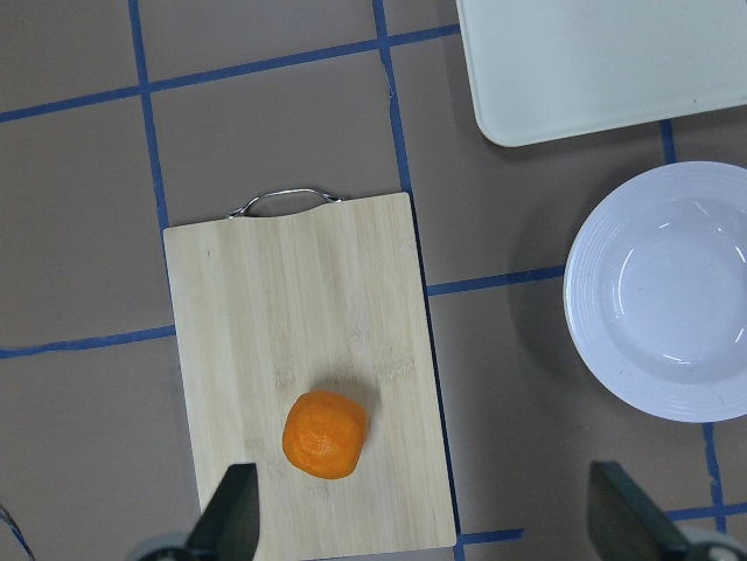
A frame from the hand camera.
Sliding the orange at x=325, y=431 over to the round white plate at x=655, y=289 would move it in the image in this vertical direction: up.
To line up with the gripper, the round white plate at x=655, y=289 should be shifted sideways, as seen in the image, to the left.
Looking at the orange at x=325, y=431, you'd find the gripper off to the right in this shot.
